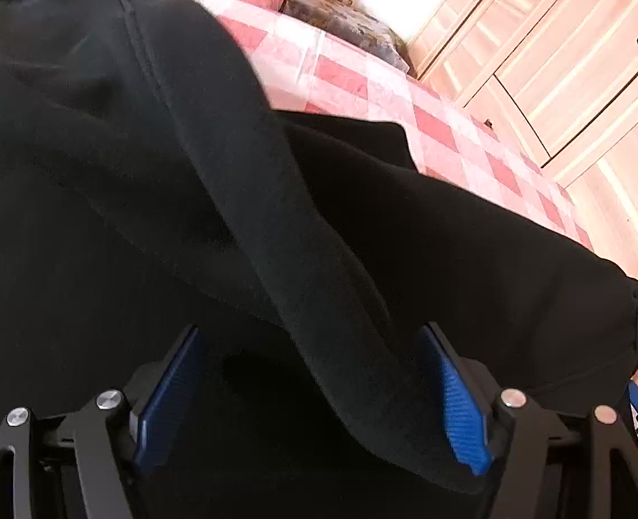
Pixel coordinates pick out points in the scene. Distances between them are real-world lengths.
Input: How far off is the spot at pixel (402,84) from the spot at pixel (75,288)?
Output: 38 centimeters
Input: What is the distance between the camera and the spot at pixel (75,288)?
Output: 12 centimeters
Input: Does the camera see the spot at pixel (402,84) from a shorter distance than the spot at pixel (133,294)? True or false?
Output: false
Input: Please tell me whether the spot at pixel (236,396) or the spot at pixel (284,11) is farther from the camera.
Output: the spot at pixel (284,11)
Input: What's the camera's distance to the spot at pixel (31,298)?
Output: 11 centimeters
